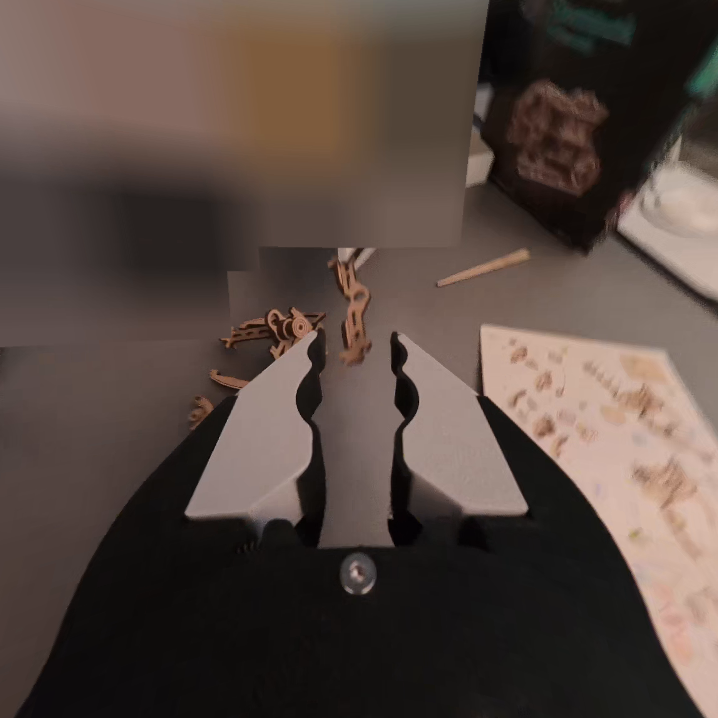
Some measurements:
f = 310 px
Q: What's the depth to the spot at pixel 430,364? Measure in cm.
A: It's 10.7 centimetres away.
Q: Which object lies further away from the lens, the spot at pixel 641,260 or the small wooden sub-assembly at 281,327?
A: The spot at pixel 641,260 lies farther out.
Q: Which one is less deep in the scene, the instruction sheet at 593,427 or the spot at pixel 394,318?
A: Should be the instruction sheet at 593,427.
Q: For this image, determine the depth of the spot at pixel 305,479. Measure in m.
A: 0.071 metres.
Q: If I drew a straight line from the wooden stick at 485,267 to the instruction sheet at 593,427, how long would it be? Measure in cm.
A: About 16.5 centimetres apart.
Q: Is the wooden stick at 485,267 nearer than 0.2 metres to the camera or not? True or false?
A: false
